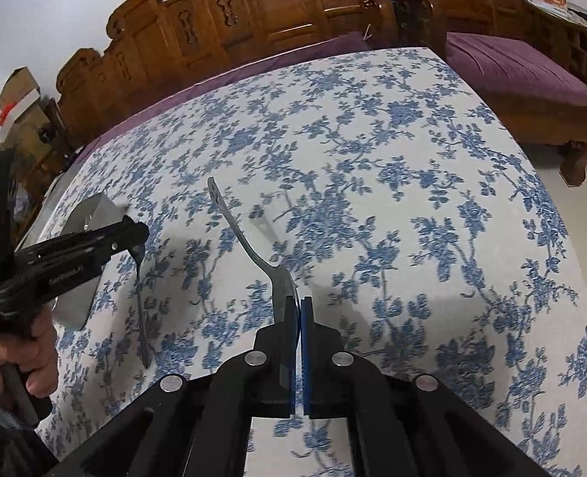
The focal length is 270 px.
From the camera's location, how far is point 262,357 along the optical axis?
8.0 cm

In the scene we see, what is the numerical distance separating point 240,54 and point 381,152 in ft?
3.634

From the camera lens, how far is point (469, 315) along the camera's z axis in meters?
0.153

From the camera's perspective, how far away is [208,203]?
0.309m

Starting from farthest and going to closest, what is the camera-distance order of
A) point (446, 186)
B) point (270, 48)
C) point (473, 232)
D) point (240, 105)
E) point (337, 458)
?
point (270, 48), point (240, 105), point (446, 186), point (473, 232), point (337, 458)

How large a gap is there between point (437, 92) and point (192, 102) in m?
0.549

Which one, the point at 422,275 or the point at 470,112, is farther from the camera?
the point at 470,112

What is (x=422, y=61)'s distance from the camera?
382mm

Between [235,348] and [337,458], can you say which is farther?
[235,348]

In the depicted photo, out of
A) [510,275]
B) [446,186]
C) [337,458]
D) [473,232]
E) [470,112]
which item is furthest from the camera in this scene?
[470,112]

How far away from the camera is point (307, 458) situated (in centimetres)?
13.4

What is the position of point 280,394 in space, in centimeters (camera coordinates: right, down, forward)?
(-0.4, 4.6, 6.9)

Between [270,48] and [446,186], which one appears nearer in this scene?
[446,186]

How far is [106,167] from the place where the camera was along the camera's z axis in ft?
1.838

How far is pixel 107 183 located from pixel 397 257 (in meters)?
0.583

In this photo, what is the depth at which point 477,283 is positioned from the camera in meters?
0.163

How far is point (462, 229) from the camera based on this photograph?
191mm

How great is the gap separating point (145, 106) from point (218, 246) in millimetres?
1464

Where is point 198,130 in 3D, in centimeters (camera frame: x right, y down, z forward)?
(-17.8, -20.1, 45.1)

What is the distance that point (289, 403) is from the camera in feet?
0.219

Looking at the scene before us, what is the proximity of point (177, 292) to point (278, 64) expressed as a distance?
94.0cm

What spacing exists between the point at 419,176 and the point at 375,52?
0.405 metres

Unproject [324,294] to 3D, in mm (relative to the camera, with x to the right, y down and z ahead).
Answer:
(23, 43, 201)
